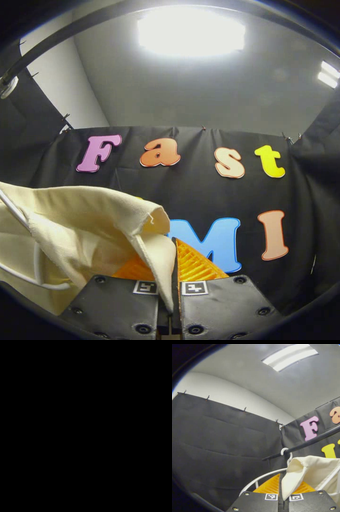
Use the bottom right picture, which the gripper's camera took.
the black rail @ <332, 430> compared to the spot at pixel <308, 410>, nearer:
the black rail @ <332, 430>
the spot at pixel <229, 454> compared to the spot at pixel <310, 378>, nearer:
the spot at pixel <229, 454>
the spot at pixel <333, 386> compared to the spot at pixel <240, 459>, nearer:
the spot at pixel <240, 459>
